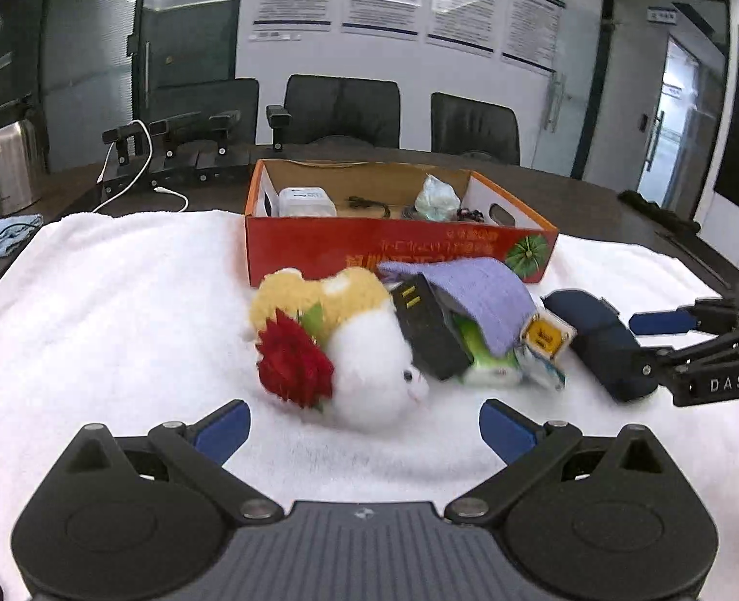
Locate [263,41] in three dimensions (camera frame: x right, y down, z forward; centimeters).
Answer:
(-79.0, -196.2, 213.6)

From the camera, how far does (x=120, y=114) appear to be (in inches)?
85.89

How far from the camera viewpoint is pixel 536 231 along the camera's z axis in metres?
0.341

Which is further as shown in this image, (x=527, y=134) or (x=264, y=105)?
(x=527, y=134)

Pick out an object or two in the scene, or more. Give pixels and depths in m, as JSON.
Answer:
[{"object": "white towel", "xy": [126, 288], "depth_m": 0.296}]

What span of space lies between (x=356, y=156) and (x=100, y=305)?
69.0cm

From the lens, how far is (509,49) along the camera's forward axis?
7.700 ft

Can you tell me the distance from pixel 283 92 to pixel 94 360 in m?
2.780

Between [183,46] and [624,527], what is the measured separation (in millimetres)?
3205

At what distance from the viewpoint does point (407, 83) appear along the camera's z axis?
2.488 meters

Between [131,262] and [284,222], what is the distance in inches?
7.79

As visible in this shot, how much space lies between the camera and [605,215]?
2.471 ft

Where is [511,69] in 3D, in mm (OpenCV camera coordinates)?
(1201, -1974, 2459)

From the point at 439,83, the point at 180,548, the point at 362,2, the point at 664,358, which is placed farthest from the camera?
the point at 439,83

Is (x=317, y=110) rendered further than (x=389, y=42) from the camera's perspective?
No

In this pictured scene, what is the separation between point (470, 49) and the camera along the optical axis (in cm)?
234.8

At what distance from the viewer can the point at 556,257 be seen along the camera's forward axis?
17.87 inches

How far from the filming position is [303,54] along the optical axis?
2.255 meters
